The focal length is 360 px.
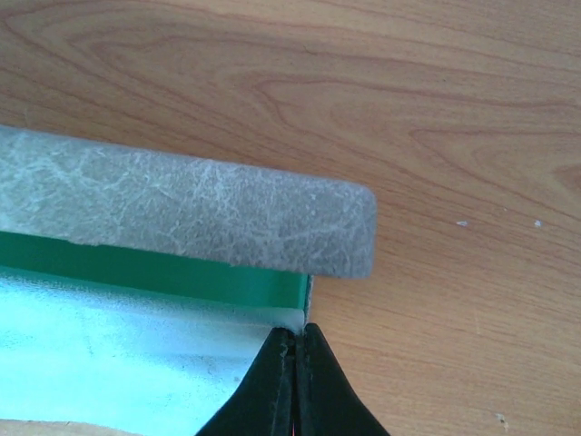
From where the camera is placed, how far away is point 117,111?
138 millimetres

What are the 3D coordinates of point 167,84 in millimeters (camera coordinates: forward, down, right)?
(141, -53, -49)

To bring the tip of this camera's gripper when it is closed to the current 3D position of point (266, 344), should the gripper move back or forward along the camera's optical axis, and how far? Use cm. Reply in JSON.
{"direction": "back", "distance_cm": 1.7}

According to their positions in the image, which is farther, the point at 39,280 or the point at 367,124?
the point at 367,124

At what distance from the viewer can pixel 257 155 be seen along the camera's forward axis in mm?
143

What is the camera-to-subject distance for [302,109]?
146 mm

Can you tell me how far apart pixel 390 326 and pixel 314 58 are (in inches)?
4.54

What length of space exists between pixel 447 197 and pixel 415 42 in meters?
0.069

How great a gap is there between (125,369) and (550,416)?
0.572 ft

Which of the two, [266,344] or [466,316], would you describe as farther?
[466,316]

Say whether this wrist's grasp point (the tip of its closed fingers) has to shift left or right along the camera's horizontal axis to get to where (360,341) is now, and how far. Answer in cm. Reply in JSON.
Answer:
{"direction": "right", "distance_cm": 2.7}

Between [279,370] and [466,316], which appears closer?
[279,370]

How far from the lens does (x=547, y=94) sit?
0.520ft

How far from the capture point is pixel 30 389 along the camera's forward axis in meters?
0.122

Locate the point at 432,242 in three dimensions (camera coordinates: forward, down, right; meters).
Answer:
(0.150, 0.011, 0.060)

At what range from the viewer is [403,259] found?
0.148 metres

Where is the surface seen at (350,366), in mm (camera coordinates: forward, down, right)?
(143, 61, 25)

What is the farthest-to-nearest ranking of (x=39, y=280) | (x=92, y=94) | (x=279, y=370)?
(x=92, y=94)
(x=39, y=280)
(x=279, y=370)

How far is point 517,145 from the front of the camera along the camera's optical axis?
0.511ft

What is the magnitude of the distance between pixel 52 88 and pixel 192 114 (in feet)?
0.178

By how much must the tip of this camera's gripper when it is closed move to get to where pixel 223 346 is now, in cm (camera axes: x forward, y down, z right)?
(1.8, 0.9, -2.3)

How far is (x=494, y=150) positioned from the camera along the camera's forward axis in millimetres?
155

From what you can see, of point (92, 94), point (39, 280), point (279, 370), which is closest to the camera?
point (279, 370)

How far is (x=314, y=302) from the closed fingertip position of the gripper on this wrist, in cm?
4.8

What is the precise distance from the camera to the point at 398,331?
0.480 ft

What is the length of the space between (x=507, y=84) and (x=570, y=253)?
0.264 feet
